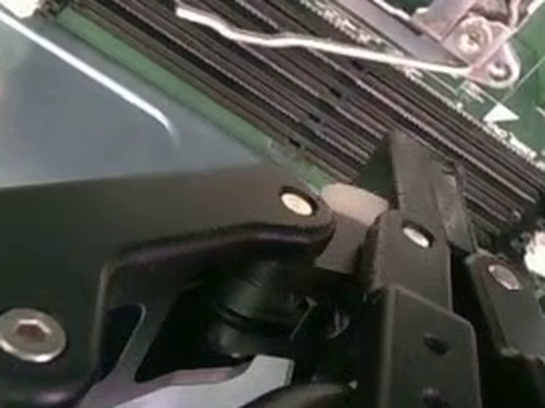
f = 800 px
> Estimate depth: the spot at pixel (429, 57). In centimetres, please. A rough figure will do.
20cm
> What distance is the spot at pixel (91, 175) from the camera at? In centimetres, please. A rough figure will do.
20cm
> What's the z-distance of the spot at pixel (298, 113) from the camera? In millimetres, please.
218mm
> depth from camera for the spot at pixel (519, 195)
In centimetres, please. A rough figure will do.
22cm
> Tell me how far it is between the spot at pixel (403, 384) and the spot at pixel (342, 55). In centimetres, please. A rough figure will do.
14cm
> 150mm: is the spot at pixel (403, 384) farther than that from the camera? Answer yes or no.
no
